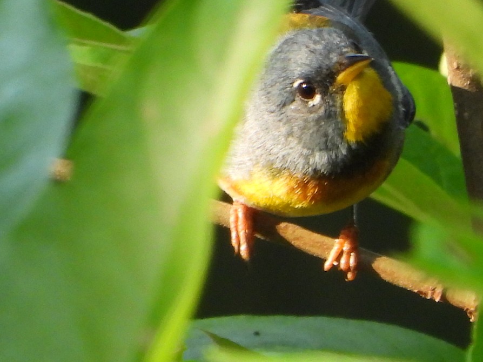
Which has the larger depth value, the bird or the twig @ (366,256)? bird
Would you mind estimating how wide the twig @ (366,256) is (mm)? No need to be exact. 4
